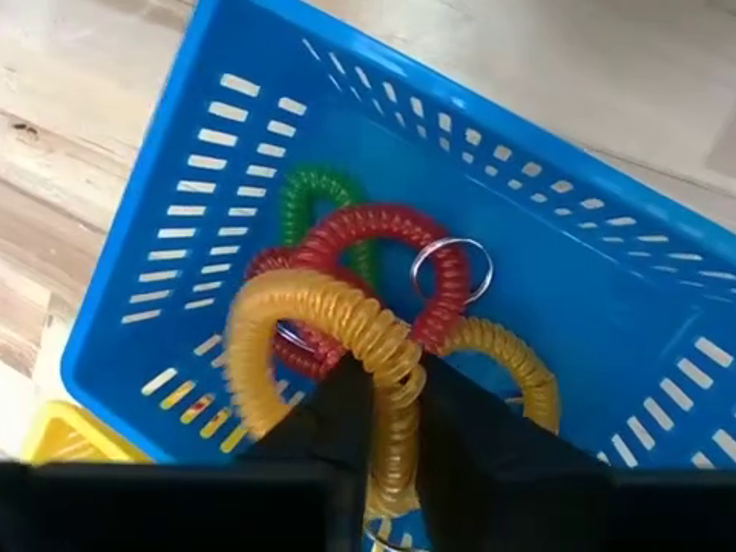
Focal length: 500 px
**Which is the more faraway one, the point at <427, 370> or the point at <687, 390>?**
point at <687, 390>

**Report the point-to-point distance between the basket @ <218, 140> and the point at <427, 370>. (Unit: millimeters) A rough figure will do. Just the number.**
78

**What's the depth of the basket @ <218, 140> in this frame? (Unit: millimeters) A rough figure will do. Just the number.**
123

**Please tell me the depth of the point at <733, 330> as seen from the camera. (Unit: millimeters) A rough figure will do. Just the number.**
126

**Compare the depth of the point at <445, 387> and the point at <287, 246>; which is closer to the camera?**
point at <445, 387>

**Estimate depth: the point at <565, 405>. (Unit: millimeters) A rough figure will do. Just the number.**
152

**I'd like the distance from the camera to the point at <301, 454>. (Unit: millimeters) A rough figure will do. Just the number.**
60

